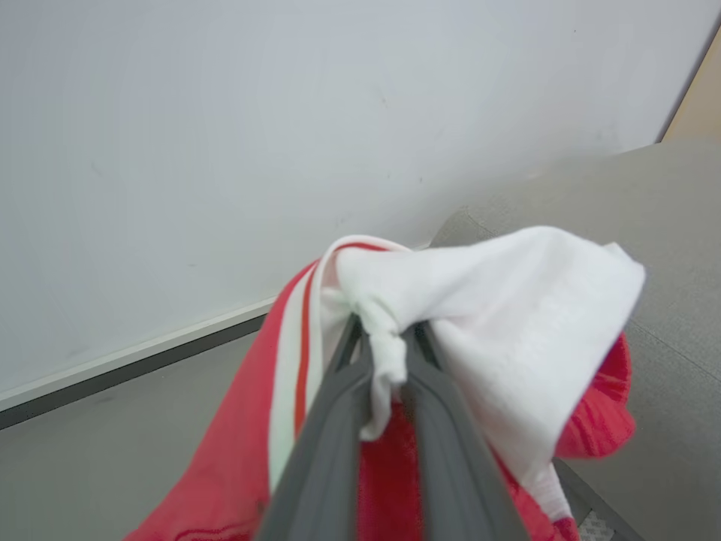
How far into the scene is point (213, 114), counting from the camera? I need it in centimetres. Reply in plain English. The distance from the camera to point (213, 114) comes out to 51.9 cm.
How far into the scene is point (108, 444), counting from the camera? I need it in centimetres. Reply in plain English. The distance from the camera to point (108, 444) comes out to 57.7 cm.
How far into the scene is point (589, 131), counting from the camera? I need it in centimetres. Reply in plain English. The distance from the camera to point (589, 131) comes out to 109.3 cm.
How far into the scene is point (285, 190), counting from the camera? I need it in centimetres. Reply in plain English. The distance from the camera to point (285, 190) comes out to 64.1 cm.
How far into the scene is point (384, 225), counting from the camera? I need it in centimetres. Reply in plain English. The distance from the camera to point (384, 225) comes out to 82.5 cm.
How far into the scene is point (666, 491), counting from the camera? I need it in centimetres. Reply in plain English. The distance from the camera to point (666, 491) comes out to 37.3 cm.
Tell me the distance from the camera to point (395, 183). I need it in centimetres. Reply in plain English. The distance between the lens and point (395, 183) is 77.5 cm.
Let me check the distance from point (384, 225) to point (395, 183). I need it in centimetres. Reply in plain English. The segment joining point (384, 225) and point (395, 183) has a length of 9.8 cm.
